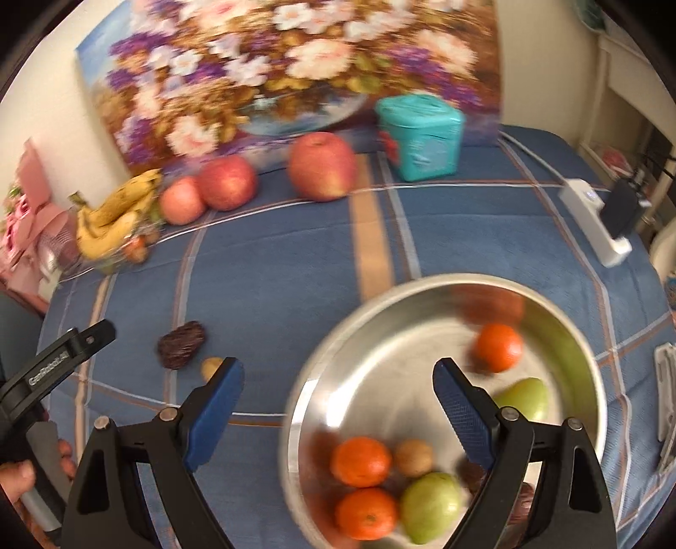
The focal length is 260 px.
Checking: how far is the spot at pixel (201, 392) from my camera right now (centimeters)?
Roughly 7.9 centimeters.
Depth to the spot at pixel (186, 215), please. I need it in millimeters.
302 millimeters from the camera.
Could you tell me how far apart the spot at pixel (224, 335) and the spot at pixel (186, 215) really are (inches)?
7.7 inches or so.
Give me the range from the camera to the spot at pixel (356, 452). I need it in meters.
Depth: 0.134 meters.
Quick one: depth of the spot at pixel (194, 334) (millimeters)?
About 210 millimeters from the camera.
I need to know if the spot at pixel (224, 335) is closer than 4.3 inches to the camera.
Nope.
